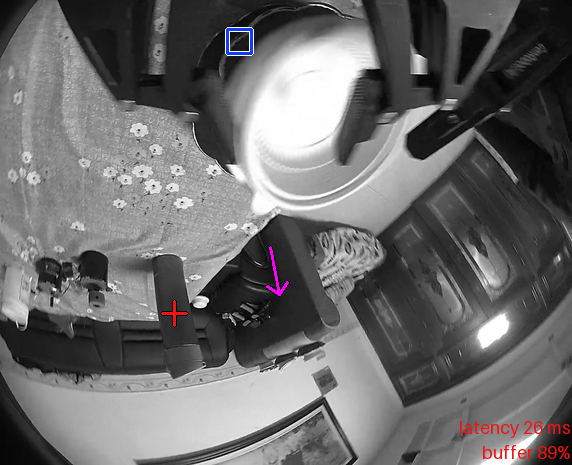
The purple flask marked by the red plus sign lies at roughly 0.30 m from the camera.
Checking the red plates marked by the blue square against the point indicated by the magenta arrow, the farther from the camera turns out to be the point indicated by the magenta arrow.
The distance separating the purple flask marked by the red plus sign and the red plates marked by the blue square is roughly 0.38 m.
